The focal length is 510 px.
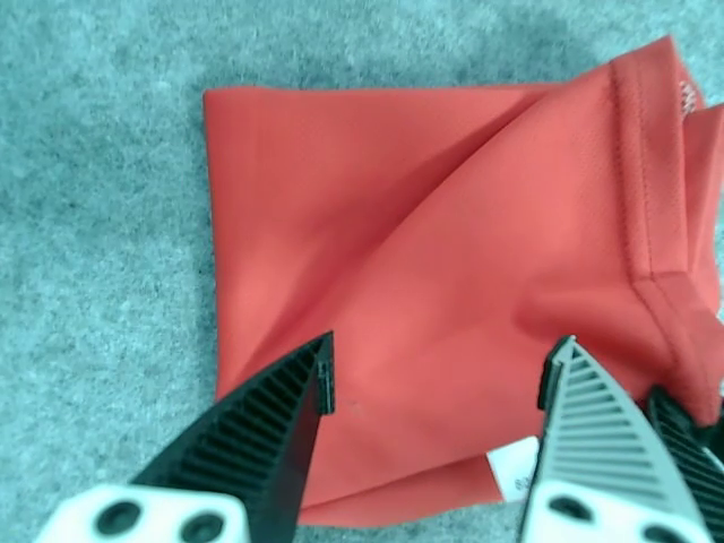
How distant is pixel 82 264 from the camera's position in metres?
0.167

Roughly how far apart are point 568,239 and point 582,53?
0.077 meters

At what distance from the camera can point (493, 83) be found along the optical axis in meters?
0.176

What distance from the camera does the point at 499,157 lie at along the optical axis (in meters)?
0.144

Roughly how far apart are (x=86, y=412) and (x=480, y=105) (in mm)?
161

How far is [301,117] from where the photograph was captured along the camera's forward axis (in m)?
0.157

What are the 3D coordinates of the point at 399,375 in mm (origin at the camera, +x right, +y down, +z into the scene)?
(14, 33, 155)

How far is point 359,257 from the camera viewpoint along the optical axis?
0.160 m

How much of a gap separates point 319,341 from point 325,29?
0.339 ft

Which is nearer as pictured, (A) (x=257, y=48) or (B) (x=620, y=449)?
(B) (x=620, y=449)

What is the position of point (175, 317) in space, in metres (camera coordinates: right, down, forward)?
(-0.059, 0.017, 0.173)

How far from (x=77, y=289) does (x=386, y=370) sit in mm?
103

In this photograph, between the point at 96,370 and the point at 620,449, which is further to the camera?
the point at 96,370

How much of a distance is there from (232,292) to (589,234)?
0.108 meters

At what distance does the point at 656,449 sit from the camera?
3.28 inches

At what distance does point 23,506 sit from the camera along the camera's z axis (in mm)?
174

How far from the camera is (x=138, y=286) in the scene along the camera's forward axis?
0.170 metres

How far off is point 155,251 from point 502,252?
110mm

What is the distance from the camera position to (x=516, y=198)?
14.4cm

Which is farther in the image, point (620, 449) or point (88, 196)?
point (88, 196)

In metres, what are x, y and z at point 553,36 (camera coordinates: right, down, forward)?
(0.069, -0.079, 0.177)
